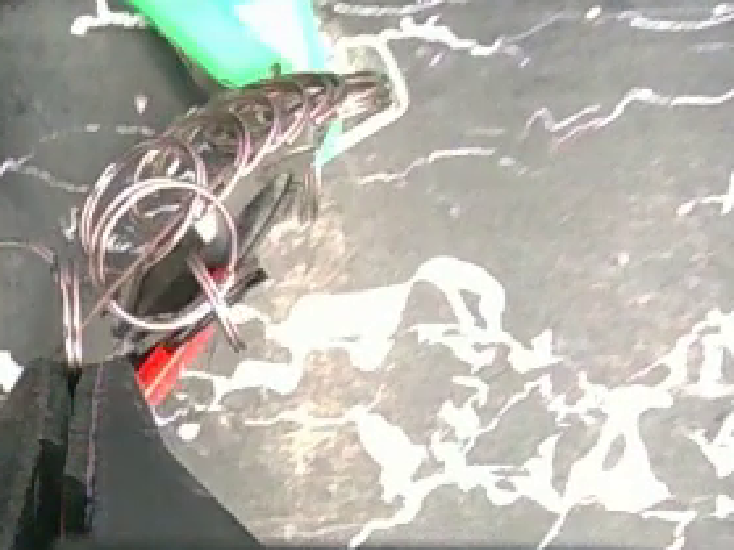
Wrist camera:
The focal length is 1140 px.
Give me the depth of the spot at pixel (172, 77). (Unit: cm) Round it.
24 cm.
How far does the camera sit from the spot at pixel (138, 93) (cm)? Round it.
24 cm.
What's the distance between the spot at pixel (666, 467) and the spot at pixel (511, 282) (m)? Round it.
0.05 m.
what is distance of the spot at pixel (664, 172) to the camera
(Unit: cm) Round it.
27 cm.
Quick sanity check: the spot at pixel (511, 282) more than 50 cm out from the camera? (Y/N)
N.
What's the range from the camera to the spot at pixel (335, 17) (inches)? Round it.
10 in.
